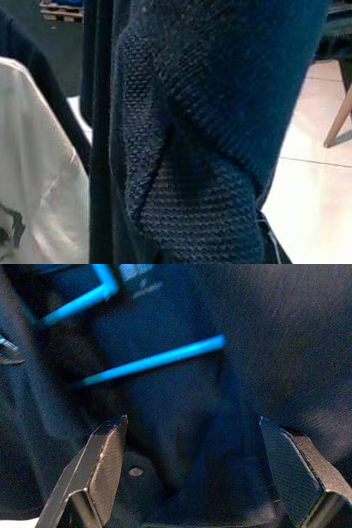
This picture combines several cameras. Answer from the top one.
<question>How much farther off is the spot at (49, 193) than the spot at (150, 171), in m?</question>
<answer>0.366 m</answer>
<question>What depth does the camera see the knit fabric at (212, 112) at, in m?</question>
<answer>0.069 m</answer>
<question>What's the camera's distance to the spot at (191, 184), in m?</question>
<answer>0.071 m</answer>
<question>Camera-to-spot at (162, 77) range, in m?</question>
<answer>0.074 m</answer>
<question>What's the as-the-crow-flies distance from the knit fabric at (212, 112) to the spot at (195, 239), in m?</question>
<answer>0.020 m</answer>
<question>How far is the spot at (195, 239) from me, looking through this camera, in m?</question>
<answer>0.070 m</answer>
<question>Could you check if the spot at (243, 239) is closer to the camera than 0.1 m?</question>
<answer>Yep</answer>
